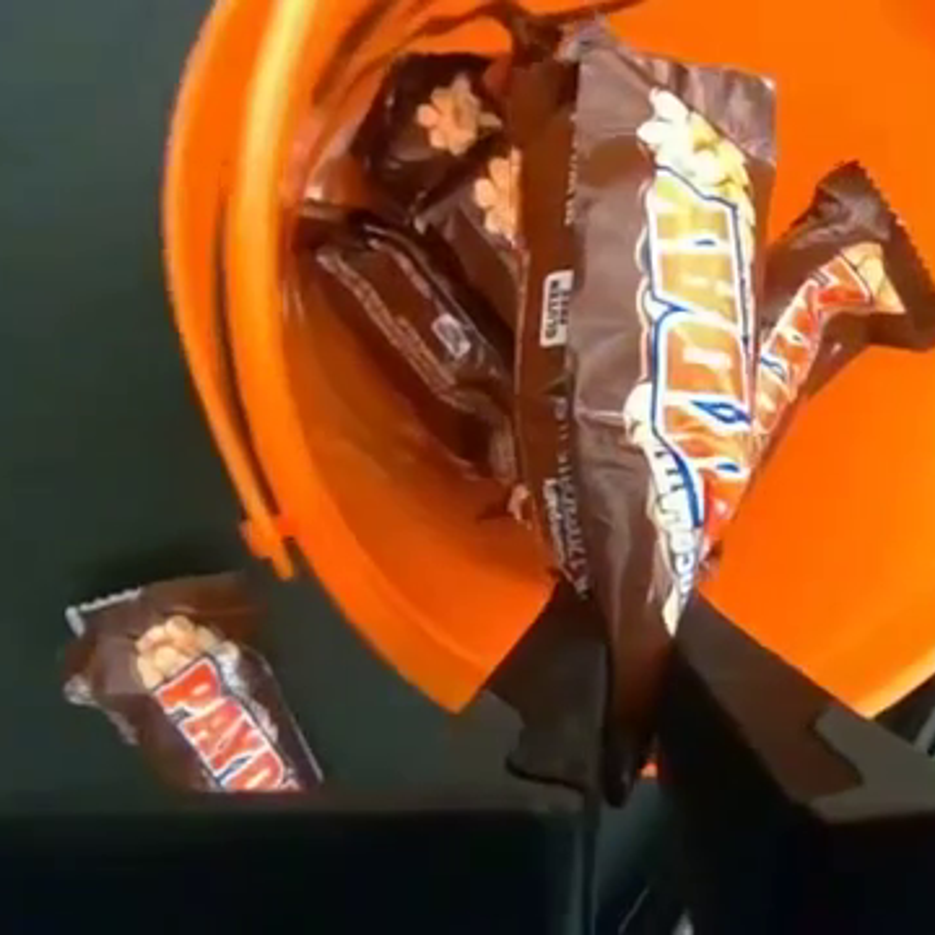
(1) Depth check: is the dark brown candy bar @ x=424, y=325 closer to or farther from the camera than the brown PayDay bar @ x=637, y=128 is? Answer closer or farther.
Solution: Farther.
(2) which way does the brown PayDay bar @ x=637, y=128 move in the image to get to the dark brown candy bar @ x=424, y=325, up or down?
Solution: Down.
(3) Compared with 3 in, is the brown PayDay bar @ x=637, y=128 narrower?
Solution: Yes.
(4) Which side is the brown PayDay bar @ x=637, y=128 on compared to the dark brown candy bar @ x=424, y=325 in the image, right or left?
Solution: Right.
